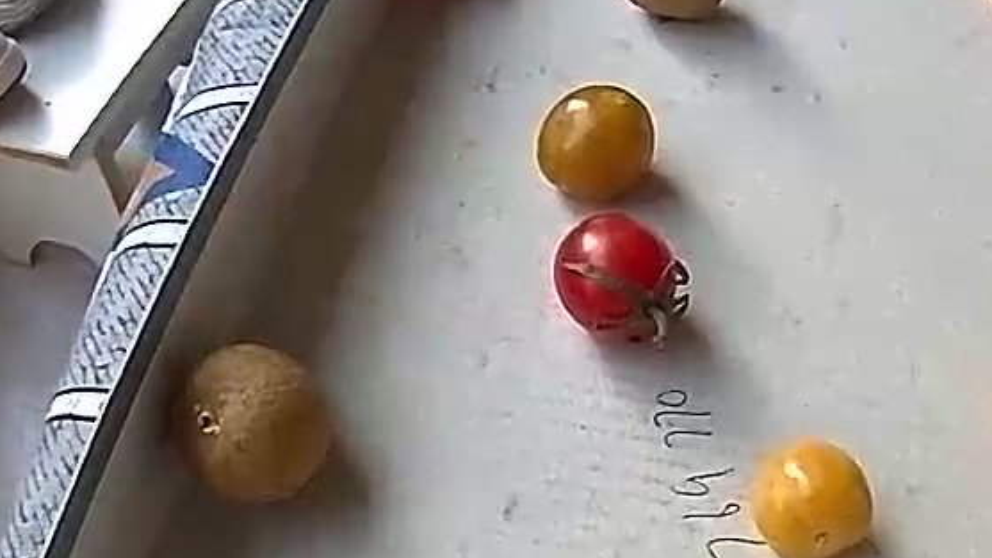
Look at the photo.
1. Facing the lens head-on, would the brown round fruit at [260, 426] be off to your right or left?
right
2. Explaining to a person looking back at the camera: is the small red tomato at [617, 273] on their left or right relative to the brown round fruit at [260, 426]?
left
